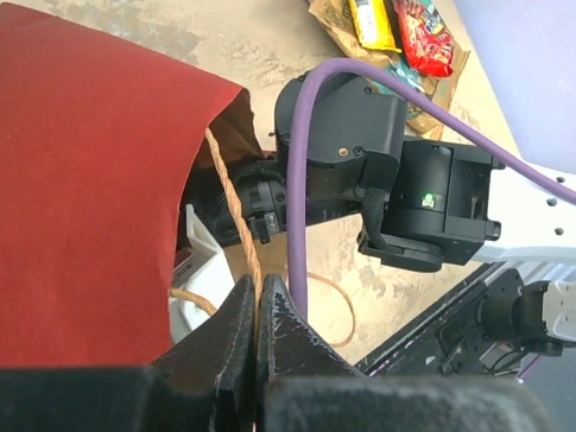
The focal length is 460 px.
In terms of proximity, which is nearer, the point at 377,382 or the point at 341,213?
the point at 377,382

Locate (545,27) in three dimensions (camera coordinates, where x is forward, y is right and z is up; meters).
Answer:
(0.728, 0.414, 0.302)

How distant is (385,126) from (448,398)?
214 millimetres

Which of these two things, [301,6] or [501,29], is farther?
[501,29]

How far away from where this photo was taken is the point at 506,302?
0.640 metres

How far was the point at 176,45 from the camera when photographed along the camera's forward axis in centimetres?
51.9

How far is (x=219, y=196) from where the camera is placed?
11.40 inches

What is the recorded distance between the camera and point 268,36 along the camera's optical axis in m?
0.583

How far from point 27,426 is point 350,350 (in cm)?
56.7

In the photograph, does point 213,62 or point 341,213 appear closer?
point 341,213

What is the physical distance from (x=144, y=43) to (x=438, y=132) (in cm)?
41.6

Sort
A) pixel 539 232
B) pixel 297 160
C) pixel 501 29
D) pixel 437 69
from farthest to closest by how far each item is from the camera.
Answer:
pixel 501 29 → pixel 437 69 → pixel 539 232 → pixel 297 160

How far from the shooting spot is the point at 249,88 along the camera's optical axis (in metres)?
0.558

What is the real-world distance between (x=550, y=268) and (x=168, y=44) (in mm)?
689

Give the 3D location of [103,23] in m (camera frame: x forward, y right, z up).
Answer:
(0.484, -0.196, 0.206)

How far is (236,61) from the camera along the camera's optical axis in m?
0.555

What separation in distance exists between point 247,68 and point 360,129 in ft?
1.197

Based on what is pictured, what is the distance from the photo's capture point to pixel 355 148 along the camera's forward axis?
9.15 inches

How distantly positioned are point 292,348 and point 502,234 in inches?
9.13

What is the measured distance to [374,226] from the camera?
0.927 feet

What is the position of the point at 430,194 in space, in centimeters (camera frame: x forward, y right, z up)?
(28.6, 8.8, 1.4)

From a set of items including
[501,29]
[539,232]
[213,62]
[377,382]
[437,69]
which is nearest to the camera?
[377,382]

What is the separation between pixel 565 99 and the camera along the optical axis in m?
0.749
